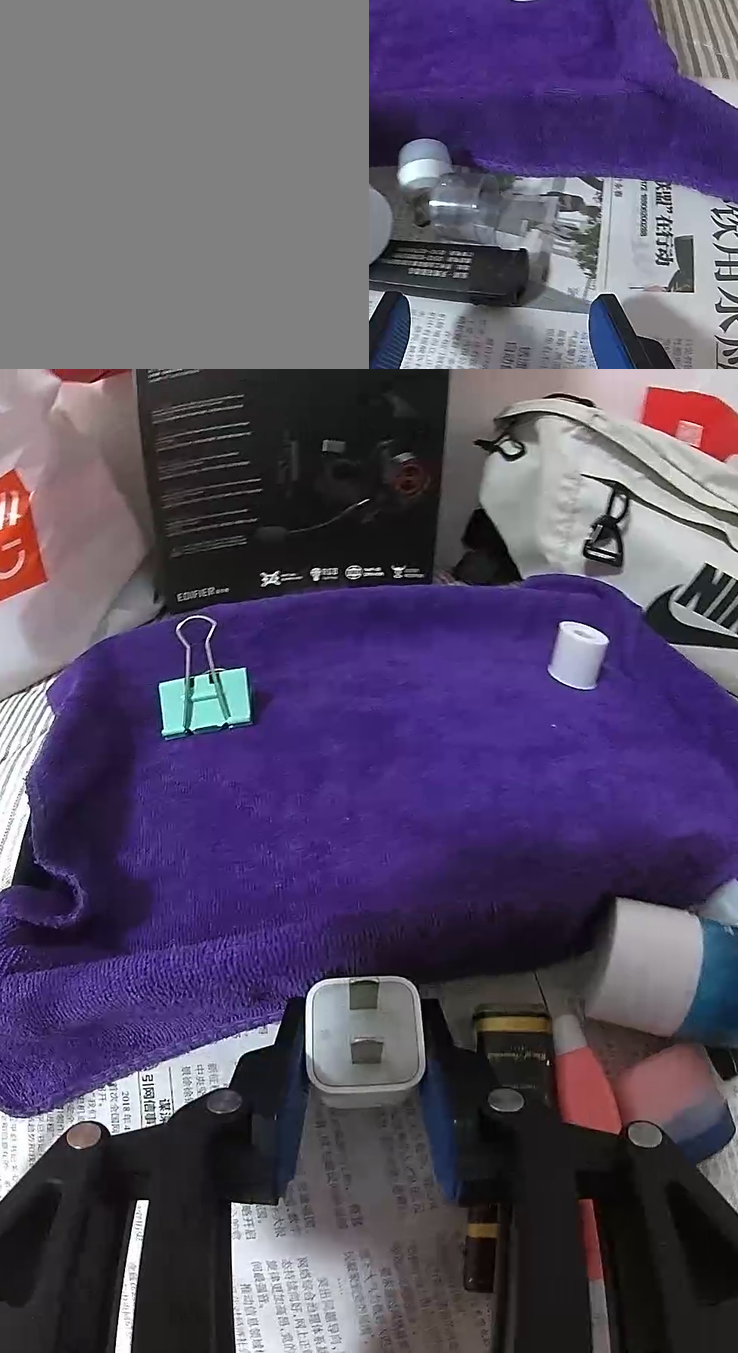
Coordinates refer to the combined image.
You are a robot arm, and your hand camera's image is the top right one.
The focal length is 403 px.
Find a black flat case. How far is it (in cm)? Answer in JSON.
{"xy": [439, 271], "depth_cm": 14.3}
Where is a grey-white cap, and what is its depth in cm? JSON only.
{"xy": [420, 163], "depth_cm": 15.9}
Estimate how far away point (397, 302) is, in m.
0.108
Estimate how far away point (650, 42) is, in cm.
15.3
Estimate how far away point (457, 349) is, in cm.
13.4
